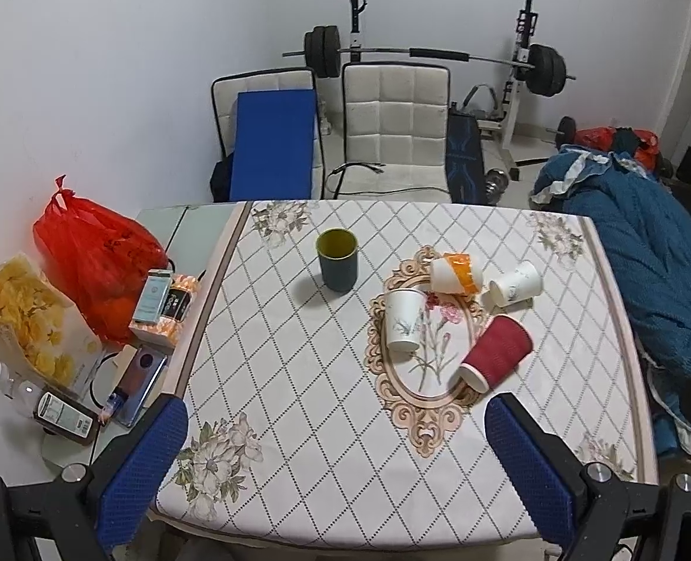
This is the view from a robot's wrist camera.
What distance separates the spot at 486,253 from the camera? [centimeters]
It's roughly 70.0 centimeters from the lens.
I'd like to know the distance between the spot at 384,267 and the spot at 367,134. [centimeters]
Looks like 81.1 centimeters.
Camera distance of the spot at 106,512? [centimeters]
5.8 centimeters.
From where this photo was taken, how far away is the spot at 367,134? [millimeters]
It's 1304 millimeters away.
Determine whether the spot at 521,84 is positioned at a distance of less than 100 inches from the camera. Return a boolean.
True
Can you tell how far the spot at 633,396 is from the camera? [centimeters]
Around 48.8 centimeters.
